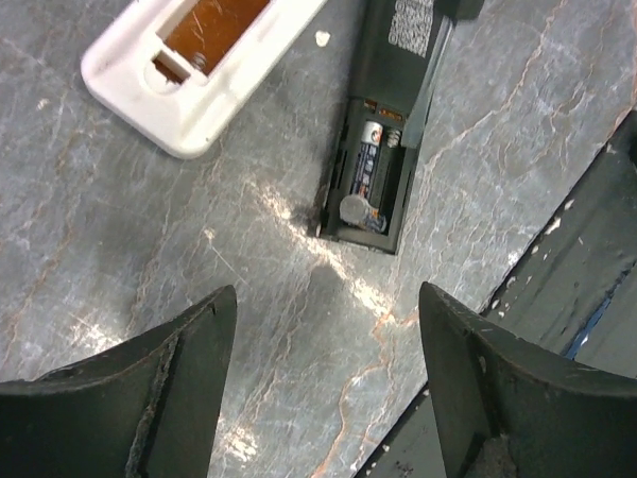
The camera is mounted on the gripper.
**Question:** Please report the distance between the lens and the spot at pixel column 198, row 261.
**Answer:** Around 17 centimeters

**Question:** Please report the distance between the lens and the spot at pixel column 630, row 189.
**Answer:** Around 24 centimeters

**Question:** Please report the distance between the lens and the spot at pixel column 295, row 285.
**Answer:** Around 18 centimeters

**Question:** Please report the distance between the lens and the spot at pixel column 71, row 309.
**Answer:** Around 15 centimeters

